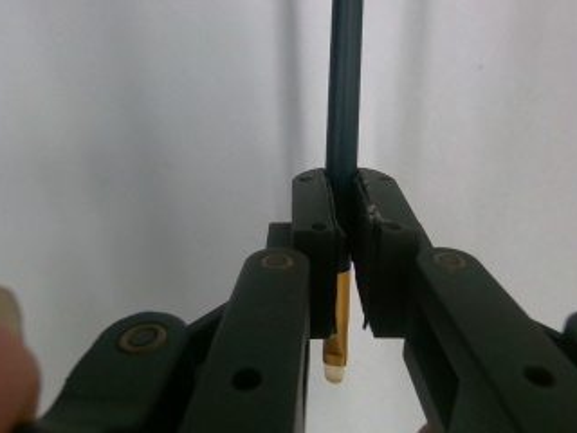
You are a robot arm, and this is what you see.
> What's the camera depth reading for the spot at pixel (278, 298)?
0.066 m
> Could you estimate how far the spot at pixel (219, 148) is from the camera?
0.146 m
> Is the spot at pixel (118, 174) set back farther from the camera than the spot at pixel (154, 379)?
yes
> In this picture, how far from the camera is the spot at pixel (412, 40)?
0.131 m
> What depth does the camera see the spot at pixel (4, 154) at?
0.148 m
